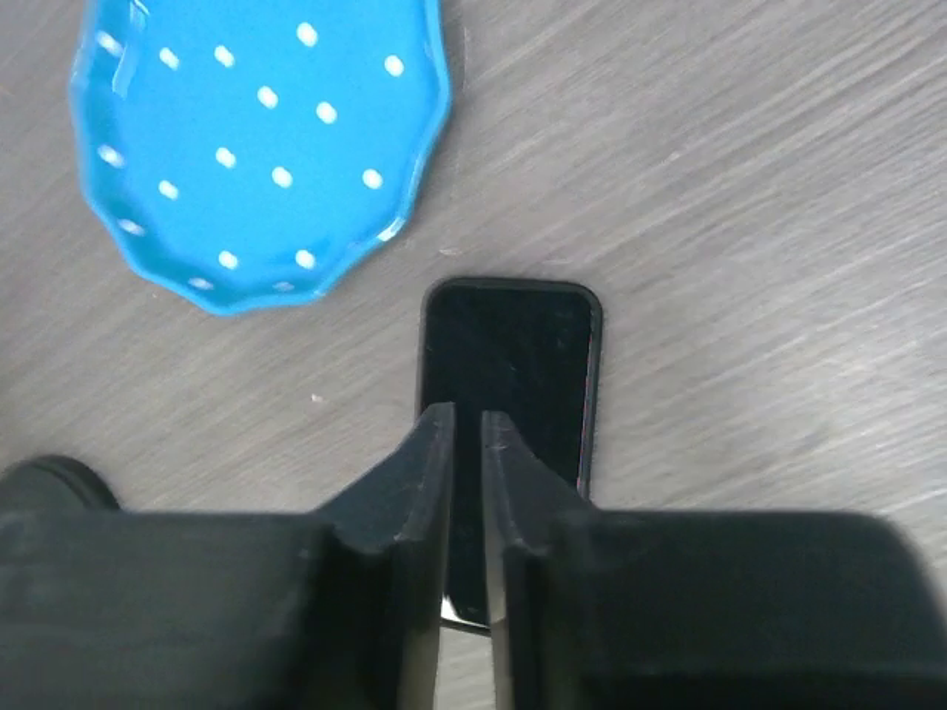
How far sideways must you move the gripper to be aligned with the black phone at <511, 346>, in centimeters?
right 1.7
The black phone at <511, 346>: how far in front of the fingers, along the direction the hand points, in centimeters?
7.2
